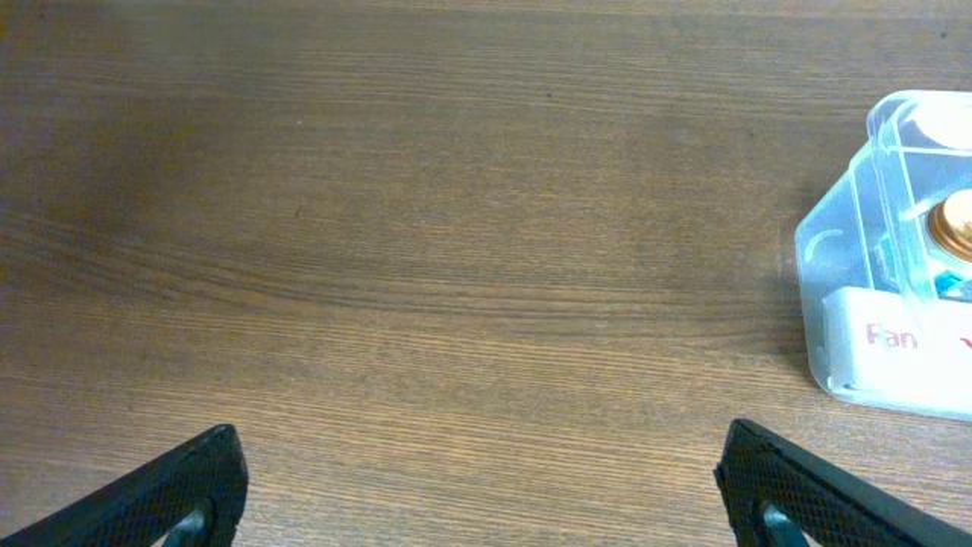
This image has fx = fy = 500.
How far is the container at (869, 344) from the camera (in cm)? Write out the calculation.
Real size ≈ 15.6 cm
Edges: (883, 99), (883, 406)
Apparent size = 406 − 99 = 307 px
Distance = focal length × real size ÷ apparent size = 500 × 15.6 ÷ 307 = 25.4 cm
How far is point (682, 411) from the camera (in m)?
0.27
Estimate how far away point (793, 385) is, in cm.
27.4
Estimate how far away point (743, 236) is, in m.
0.32
